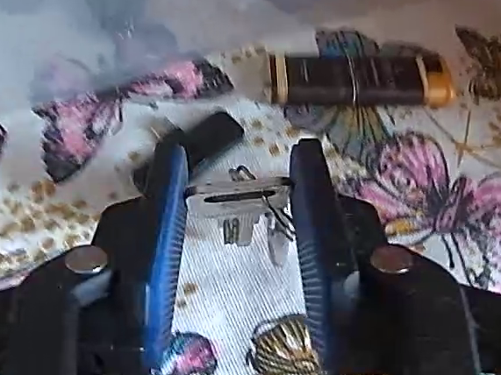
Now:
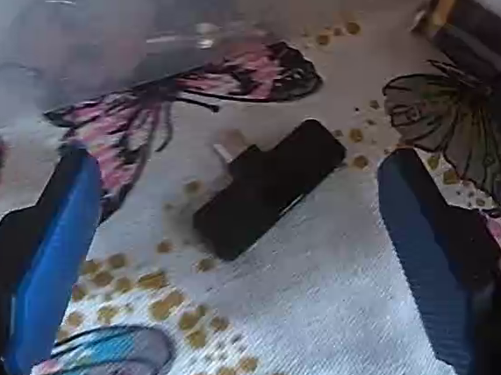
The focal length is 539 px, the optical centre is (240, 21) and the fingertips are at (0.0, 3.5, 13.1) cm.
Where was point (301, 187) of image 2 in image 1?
[211, 156]
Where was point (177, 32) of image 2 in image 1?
[129, 49]
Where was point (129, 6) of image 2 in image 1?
[96, 27]
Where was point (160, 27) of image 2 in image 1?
[116, 44]
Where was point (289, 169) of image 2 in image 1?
[203, 144]
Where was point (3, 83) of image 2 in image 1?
[8, 88]
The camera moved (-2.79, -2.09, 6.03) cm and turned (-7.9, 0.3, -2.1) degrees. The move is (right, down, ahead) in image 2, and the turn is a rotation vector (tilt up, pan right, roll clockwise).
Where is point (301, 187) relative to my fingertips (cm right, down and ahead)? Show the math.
Match in image 1: (211, 156)
Lens distortion: small
Corrected for the turn = (211, 156) rotated by (7.9, -0.3, 2.1) degrees = (205, 78)
Shift in y = 78 - 187 = -109 px
Pixels from centre = 78 - 21 = 57 px
Depth = (focal length * move down - pixels from centre * move ahead) / shift = (539 * (-2.09) - 57 * 6.03) / (-109) = (-1126.51 - 343.71) / (-109) = -1470.22 / (-109) = 13.5 cm
Right of the camera ~ 1.6 cm
Down from the camera ~ 4.3 cm
Offset = (right, down, depth) - fingertips = (1.6, 4.3, 13.5) - (0.0, 3.5, 13.1) = (1.6, 0.8, 0.4) cm
Between the fingers? yes
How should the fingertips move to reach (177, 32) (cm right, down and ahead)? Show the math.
Match in image 1: (129, 49)
Lens distortion: small
Corrected for the turn = (129, 49) rotated by (7.9, -0.3, 2.1) degrees = (126, -30)
Shift in y = -30 - 32 = -62 px
Pixels from centre = -30 - 21 = -51 px
Depth = (focal length * move down - pixels from centre * move ahead) / shift = (539 * (-2.09) - (-51) * 6.03) / (-62) = (-1126.51 - (-307.53)) / (-62) = -818.98 / (-62) = 13.2 cm
Right of the camera = (x - centre x) * depth / focal length = (177 - 240) * 13.2 / 539 = -1.5 cm
Down from the camera = (y - centre y) * depth / focal length = (32 - 21) * 13.2 / 539 = 0.3 cm
Offset = (right, down, depth) - fingertips = (-1.5, 0.3, 13.2) - (0.0, 3.5, 13.1) = (-1.5, -3.2, 0.1) cm
Between the fingers? no
